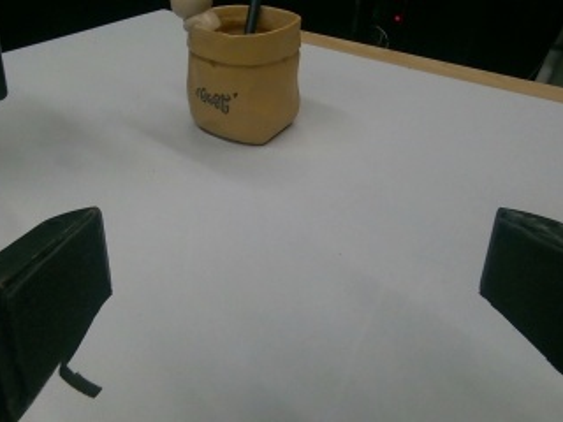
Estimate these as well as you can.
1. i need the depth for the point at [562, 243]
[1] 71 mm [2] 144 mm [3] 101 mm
1
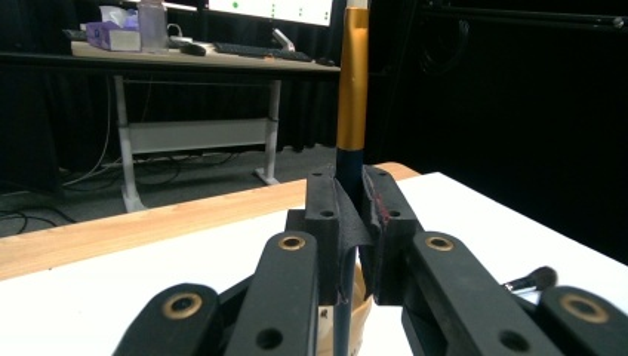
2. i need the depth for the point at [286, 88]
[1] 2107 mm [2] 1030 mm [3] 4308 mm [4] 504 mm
1
